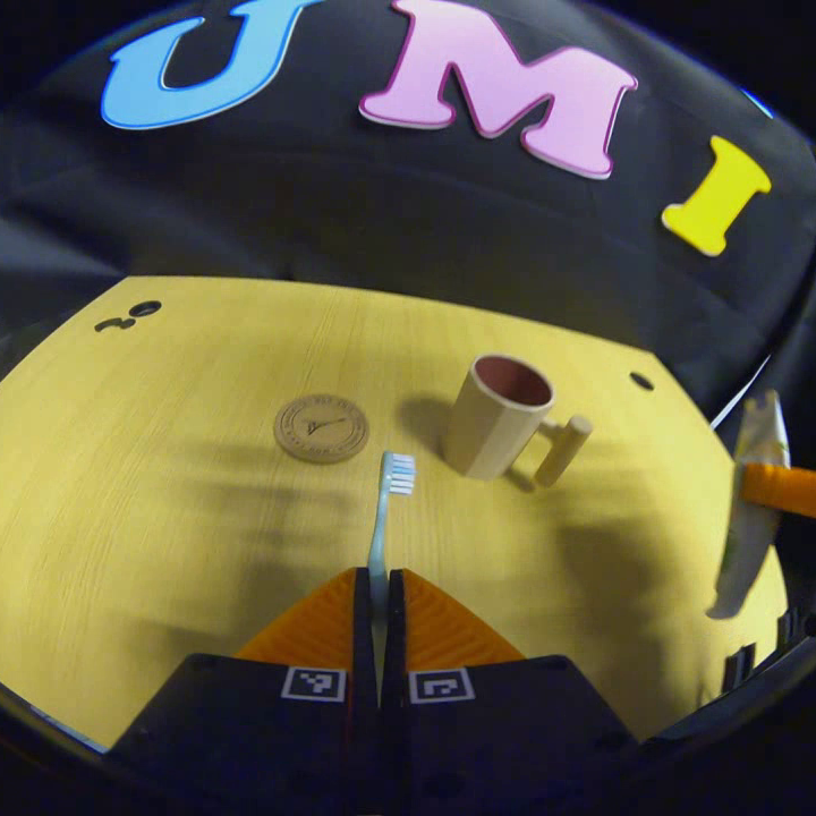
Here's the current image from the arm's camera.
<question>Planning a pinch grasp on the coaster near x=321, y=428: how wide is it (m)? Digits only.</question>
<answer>0.094</answer>
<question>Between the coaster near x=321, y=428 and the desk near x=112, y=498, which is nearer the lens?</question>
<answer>desk</answer>
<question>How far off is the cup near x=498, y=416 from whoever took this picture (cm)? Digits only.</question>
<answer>27.3</answer>
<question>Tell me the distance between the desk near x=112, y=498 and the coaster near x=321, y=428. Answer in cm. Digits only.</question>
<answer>21.4</answer>
